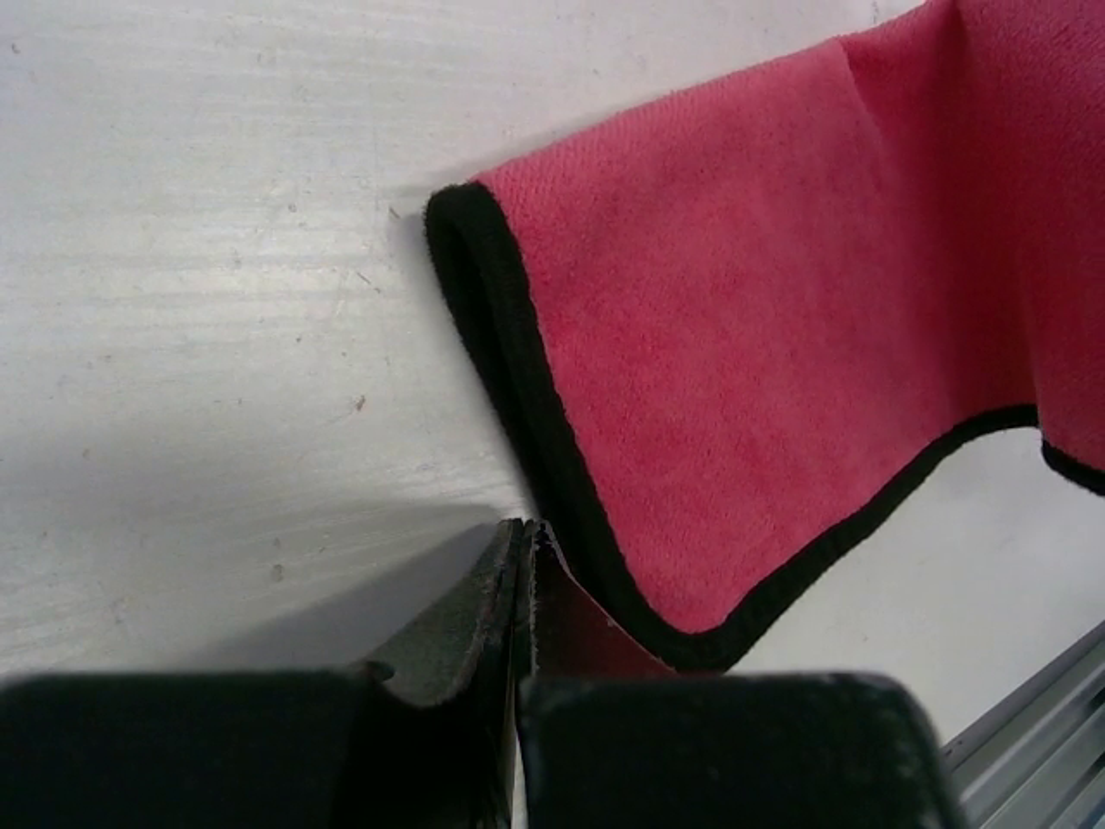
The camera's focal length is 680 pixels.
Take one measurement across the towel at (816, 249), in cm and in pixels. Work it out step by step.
Real span: about 14.2 cm
Endpoints: (740, 70), (916, 483)
Apparent span = sqrt((916 - 740)^2 + (483 - 70)^2) = 449 px
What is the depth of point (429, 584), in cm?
14.3
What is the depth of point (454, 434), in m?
0.147
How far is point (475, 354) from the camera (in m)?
0.147
